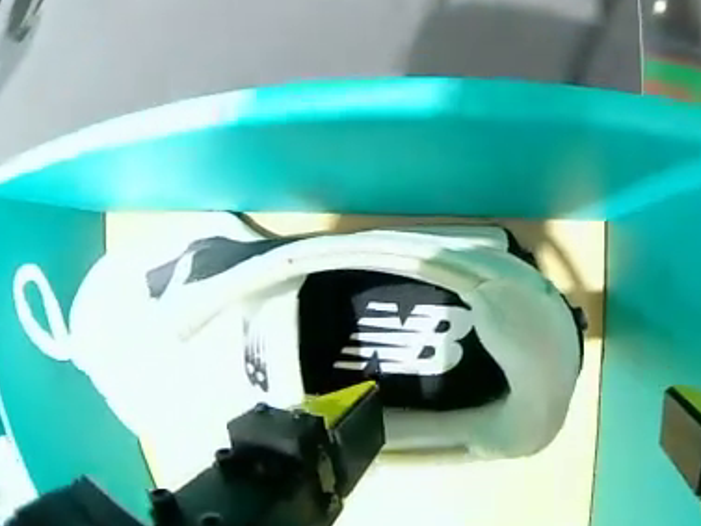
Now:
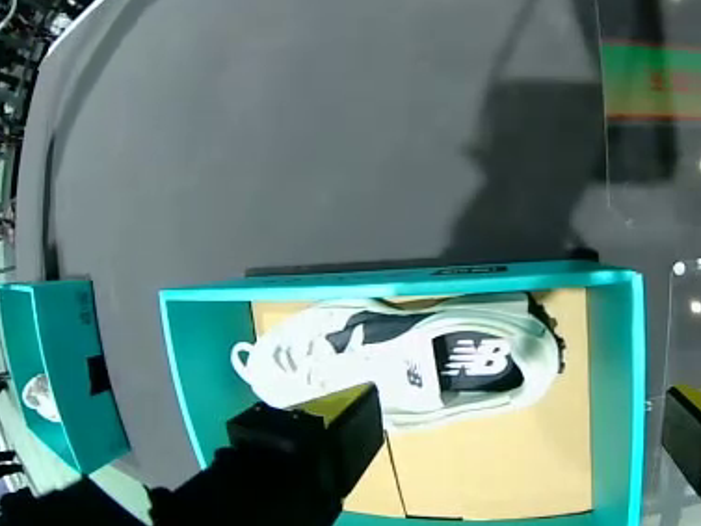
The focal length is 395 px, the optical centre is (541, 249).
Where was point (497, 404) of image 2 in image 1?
[436, 440]
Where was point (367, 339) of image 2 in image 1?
[193, 274]
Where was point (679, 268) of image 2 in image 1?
out of view
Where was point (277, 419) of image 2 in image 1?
on the gripper
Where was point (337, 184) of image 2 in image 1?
[235, 56]
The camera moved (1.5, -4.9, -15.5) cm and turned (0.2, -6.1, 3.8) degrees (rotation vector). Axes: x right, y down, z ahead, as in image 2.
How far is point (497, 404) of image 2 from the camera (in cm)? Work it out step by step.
In image 1: (436, 440)
Lens distortion: too large to triangulate
Estimated depth ~ 27.0 cm
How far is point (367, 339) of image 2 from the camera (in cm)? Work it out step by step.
In image 1: (193, 274)
Lens distortion: too large to triangulate
Estimated depth ~ 27.2 cm
